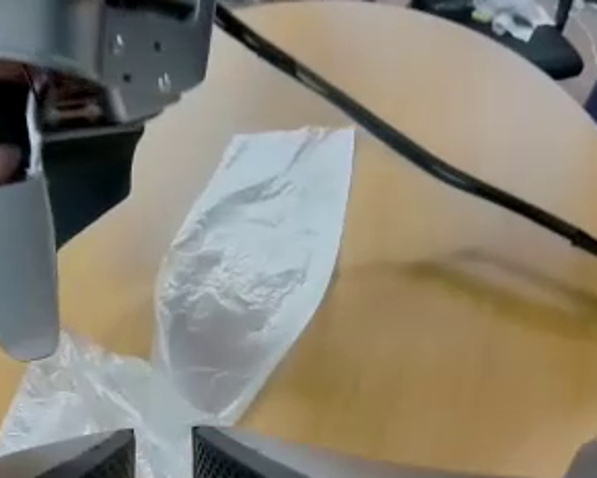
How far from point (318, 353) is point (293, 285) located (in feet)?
0.136

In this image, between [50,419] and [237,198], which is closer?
[50,419]

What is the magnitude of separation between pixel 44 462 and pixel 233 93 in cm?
35.7

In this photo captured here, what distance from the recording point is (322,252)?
198 millimetres

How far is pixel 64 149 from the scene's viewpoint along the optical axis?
0.377 feet

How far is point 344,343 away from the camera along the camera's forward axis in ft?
0.545

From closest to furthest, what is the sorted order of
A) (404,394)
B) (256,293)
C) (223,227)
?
(404,394) → (256,293) → (223,227)

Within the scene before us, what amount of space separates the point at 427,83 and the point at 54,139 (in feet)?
1.042

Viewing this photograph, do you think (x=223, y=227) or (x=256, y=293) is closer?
(x=256, y=293)

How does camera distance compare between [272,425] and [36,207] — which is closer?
[36,207]

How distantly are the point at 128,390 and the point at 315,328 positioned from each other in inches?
4.49

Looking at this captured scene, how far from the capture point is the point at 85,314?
0.603 feet

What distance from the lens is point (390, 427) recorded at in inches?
5.54

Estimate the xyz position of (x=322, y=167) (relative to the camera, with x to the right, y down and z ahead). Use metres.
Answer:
(0.019, -0.052, 0.243)

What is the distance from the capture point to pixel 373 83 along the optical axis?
310 millimetres

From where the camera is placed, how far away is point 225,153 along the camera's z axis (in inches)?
10.56

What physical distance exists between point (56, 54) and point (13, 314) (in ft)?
0.352

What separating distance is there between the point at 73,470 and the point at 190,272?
0.161 metres

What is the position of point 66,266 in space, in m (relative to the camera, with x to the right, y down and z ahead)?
(-0.191, 0.021, 0.212)

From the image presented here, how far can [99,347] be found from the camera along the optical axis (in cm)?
16.7

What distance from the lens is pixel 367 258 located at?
7.72 inches

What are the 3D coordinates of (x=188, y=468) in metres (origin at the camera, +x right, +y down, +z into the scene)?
(-0.045, 0.114, 0.124)

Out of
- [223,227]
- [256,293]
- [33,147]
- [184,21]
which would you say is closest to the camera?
[33,147]
